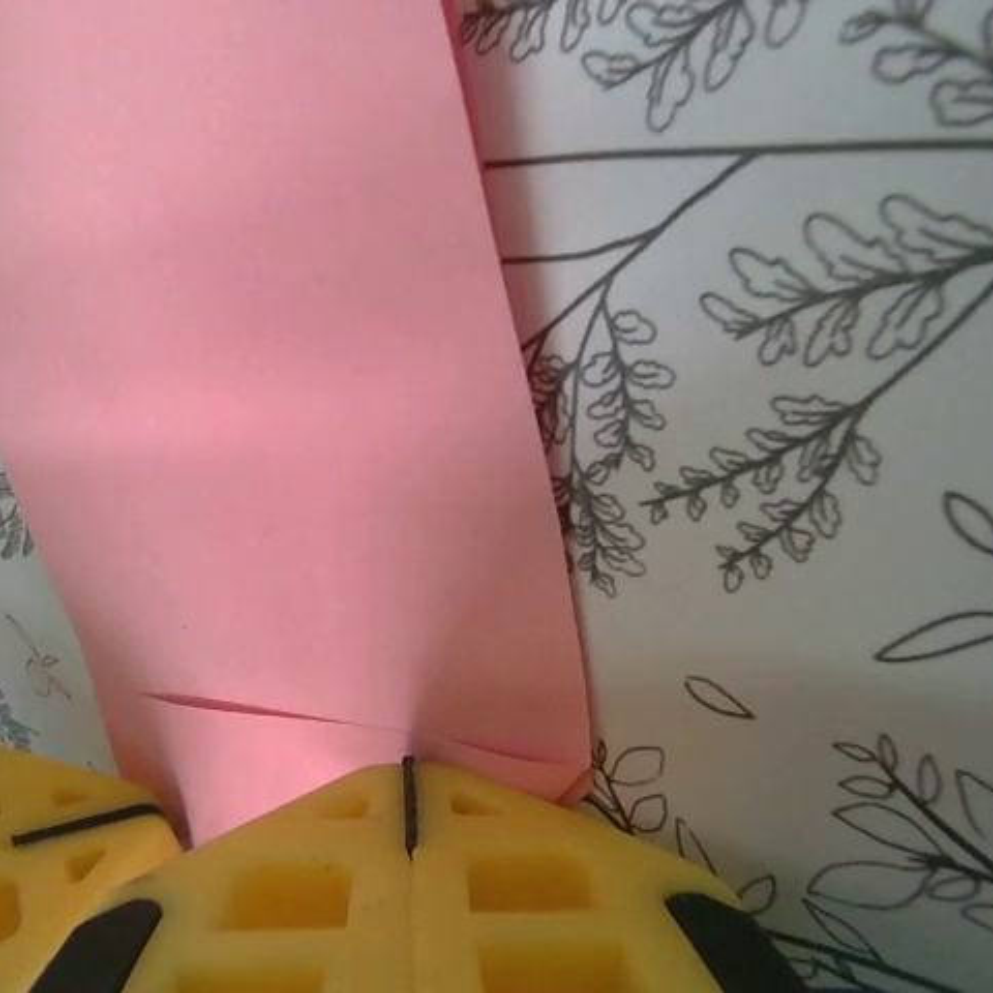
Going by the picture from the wrist, should the gripper shift up or shift down to point at the pink paper at (195, 218)? Format: JSON
Answer: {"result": "up"}
How far is the pink paper at (195, 218) in front of your fingers, counting only the gripper's forward direction? Answer in cm. Format: JSON
Answer: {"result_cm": 2.2}
In this wrist-cam shot, is the pink paper at (195, 218) on the left or the right side of the fingers? Format: JSON
Answer: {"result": "left"}
